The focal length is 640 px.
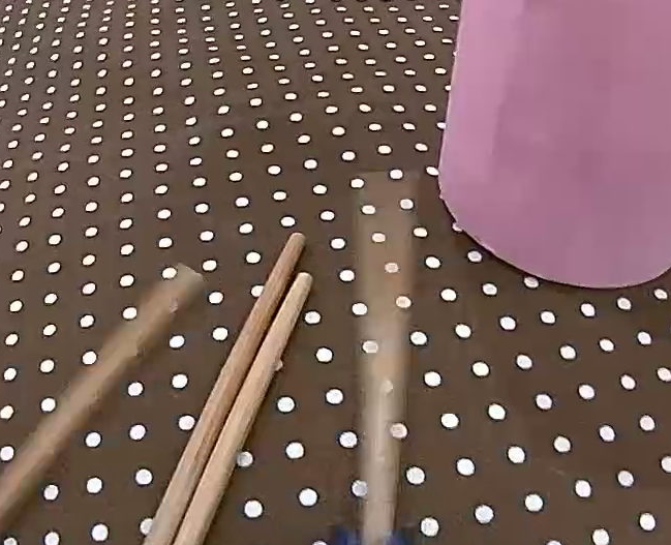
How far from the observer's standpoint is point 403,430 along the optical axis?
0.459 ft

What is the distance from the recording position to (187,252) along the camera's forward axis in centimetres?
17.7

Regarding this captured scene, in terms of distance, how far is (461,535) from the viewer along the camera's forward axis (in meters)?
0.123

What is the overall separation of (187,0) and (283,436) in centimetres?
23.6

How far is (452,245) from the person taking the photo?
17.7 cm

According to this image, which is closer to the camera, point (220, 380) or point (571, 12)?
point (571, 12)

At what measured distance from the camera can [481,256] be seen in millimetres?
175

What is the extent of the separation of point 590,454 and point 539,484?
15 mm

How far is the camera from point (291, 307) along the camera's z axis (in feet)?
0.525

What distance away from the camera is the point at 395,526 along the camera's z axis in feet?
0.410

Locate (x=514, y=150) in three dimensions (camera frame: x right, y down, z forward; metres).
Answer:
(0.043, -0.031, 0.151)

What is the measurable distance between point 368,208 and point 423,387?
0.202ft

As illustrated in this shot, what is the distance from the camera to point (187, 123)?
219 millimetres

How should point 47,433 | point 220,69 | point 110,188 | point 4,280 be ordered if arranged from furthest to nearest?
point 220,69 → point 110,188 → point 4,280 → point 47,433

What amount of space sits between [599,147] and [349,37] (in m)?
0.147

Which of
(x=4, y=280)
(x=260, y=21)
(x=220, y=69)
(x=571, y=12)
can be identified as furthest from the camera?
(x=260, y=21)

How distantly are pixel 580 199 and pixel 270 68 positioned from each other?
0.138 meters

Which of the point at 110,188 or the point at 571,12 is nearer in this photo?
the point at 571,12

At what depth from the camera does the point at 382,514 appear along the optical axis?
126mm

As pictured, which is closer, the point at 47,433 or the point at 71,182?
the point at 47,433

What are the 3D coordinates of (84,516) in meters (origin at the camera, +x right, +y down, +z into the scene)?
(-0.057, 0.052, 0.127)

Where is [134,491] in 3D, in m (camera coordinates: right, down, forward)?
(-0.045, 0.047, 0.131)

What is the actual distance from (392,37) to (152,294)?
6.02 inches
